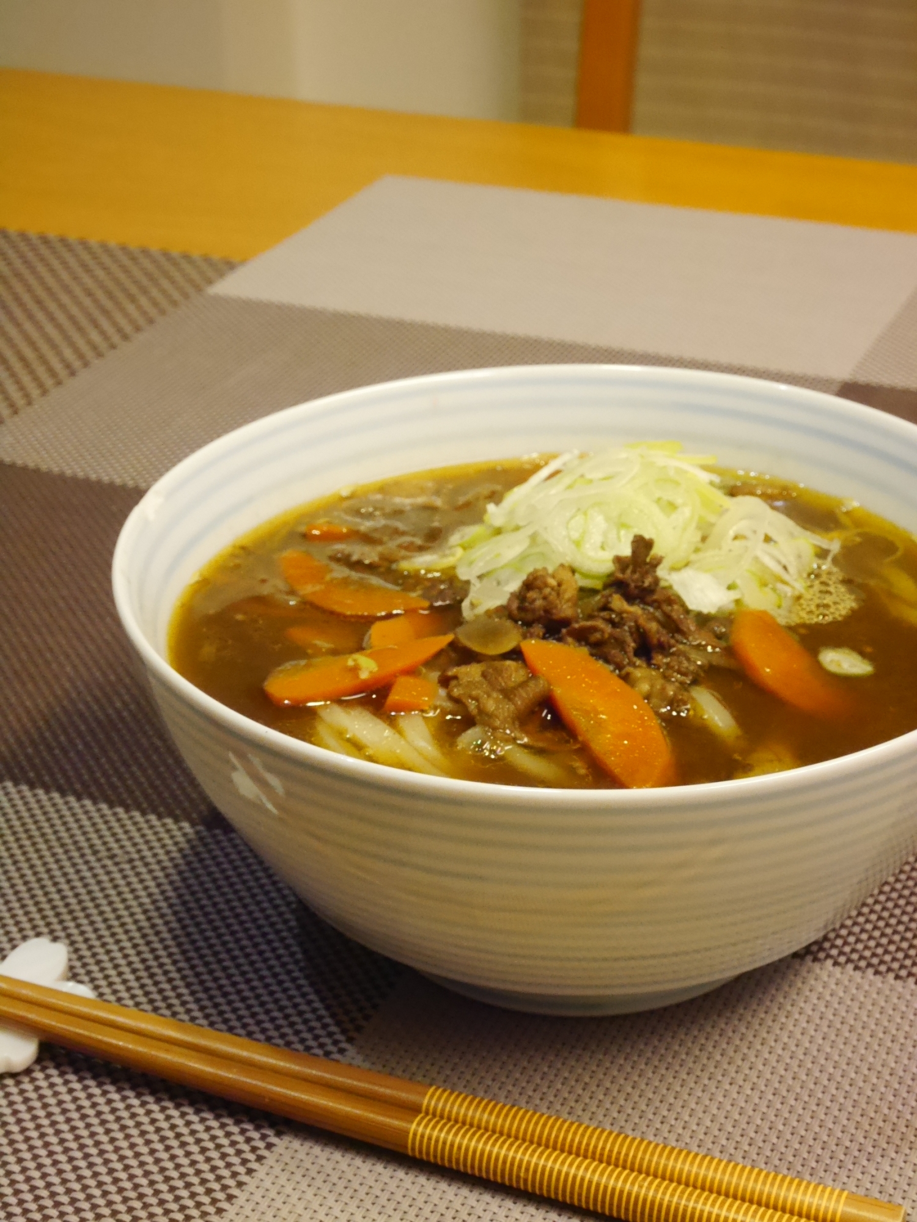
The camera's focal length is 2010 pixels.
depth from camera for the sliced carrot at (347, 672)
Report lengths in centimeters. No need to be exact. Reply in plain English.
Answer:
Looking through the camera, the sliced carrot at (347, 672) is about 40 centimeters away.
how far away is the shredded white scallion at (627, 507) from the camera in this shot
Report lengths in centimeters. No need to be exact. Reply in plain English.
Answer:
Measured from the camera, the shredded white scallion at (627, 507) is 44 centimeters away.
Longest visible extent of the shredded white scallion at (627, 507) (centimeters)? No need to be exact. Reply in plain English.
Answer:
Judging from the image, the shredded white scallion at (627, 507) is about 9 centimeters long.
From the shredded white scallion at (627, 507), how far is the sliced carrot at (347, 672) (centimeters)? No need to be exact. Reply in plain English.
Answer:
Going straight from the shredded white scallion at (627, 507) to the sliced carrot at (347, 672) covers 8 centimeters.
